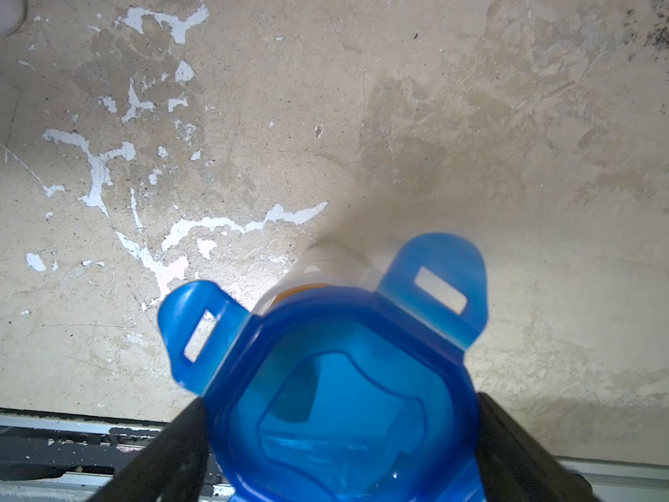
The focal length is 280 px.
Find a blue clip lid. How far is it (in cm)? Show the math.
Position in the image: (333, 384)
Endpoints: (171, 369), (464, 367)
Apparent span = √((464 − 171)² + (369 − 367)²) = 293 px
Physical span ≈ 9.0 cm
Depth = focal length × physical span / apparent span = 280 × 9.0 / 293 = 8.6 cm
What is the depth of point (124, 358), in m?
0.247
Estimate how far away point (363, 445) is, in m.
0.089
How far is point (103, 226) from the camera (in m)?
0.232
